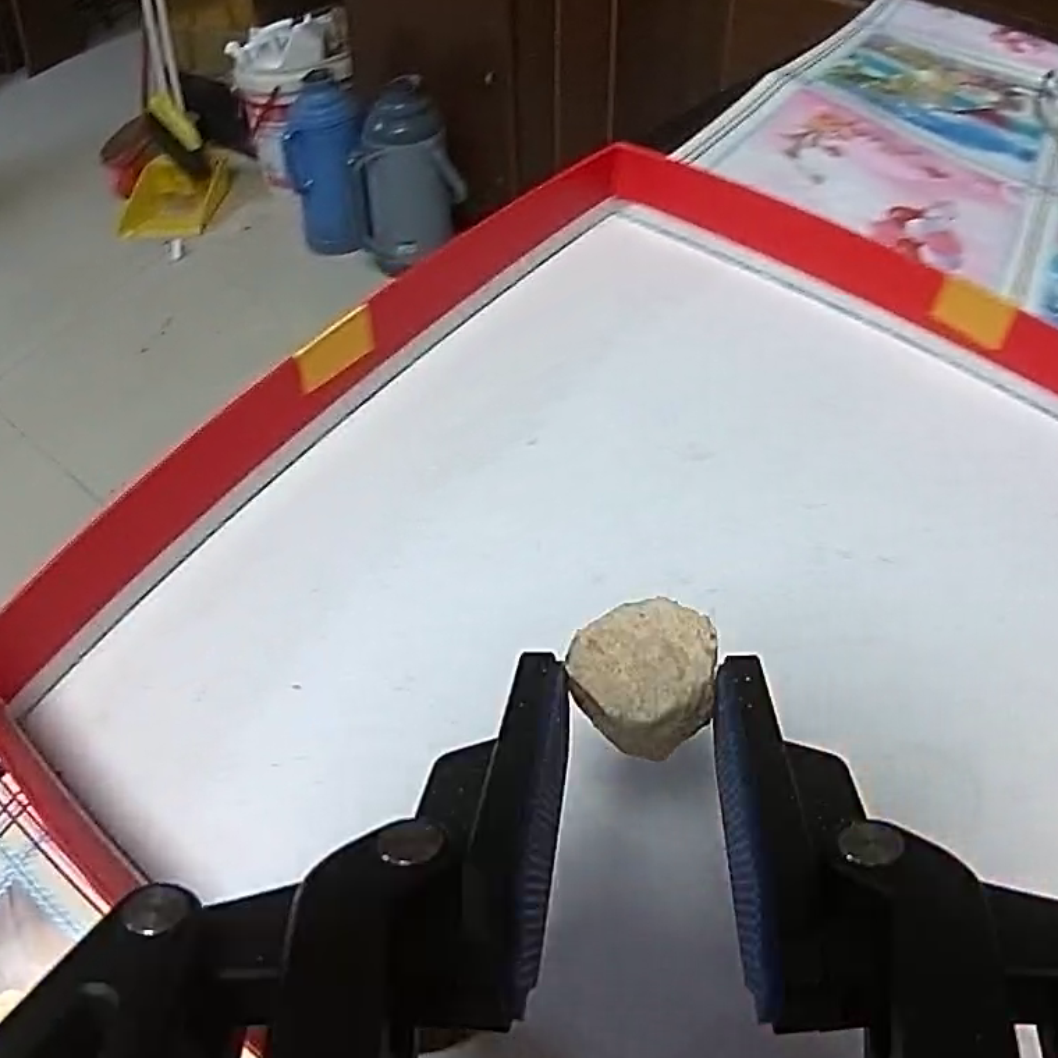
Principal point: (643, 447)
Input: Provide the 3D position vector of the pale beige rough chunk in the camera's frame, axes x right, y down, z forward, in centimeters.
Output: (0.0, 3.0, 11.5)
